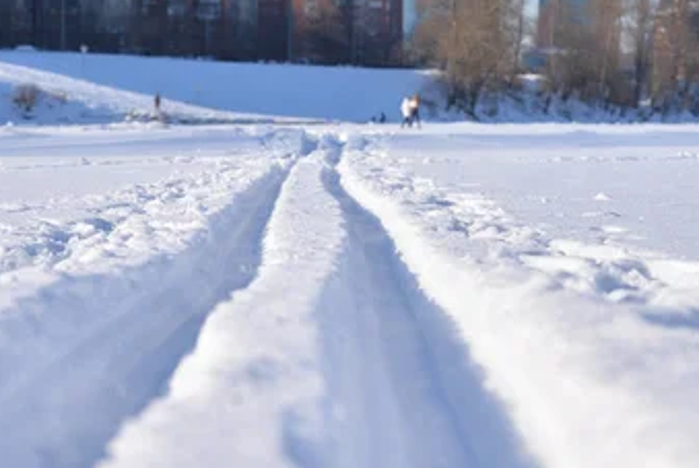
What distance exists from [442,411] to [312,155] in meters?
19.0

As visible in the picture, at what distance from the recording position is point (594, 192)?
13.8 metres

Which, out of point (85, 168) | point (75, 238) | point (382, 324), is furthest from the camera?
point (85, 168)

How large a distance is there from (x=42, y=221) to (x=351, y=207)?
3.47 meters

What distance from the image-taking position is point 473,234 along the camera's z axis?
344 inches

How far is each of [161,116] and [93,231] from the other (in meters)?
33.2

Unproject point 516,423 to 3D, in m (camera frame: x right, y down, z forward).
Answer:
(0.57, 0.65, 4.05)

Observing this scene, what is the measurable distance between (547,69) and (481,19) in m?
10.1

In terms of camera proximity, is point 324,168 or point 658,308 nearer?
point 658,308

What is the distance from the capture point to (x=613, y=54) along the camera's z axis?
65353 mm

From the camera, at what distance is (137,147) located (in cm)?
2693

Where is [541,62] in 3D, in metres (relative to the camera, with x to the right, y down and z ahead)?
(12.31, -10.99, 76.01)

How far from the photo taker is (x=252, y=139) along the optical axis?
31.1 meters

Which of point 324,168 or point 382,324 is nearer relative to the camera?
point 382,324

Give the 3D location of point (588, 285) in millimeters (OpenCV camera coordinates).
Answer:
(1222, 263, 6059)

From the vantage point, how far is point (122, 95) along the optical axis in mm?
52999

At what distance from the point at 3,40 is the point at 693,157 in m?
58.8

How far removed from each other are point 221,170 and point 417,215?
797 cm

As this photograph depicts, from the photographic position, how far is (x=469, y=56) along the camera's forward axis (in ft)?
185

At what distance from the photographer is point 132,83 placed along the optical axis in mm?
57114

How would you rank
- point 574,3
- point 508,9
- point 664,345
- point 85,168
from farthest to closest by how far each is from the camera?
point 574,3 > point 508,9 > point 85,168 > point 664,345

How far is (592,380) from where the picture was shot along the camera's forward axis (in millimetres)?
4140

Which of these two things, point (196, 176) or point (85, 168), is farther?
point (85, 168)
